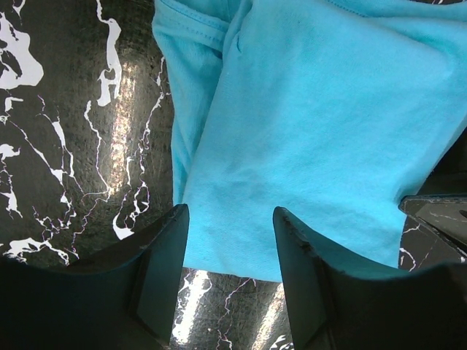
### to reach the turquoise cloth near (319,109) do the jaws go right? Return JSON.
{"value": true}

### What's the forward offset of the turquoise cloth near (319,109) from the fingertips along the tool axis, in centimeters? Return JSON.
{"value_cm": 6.4}

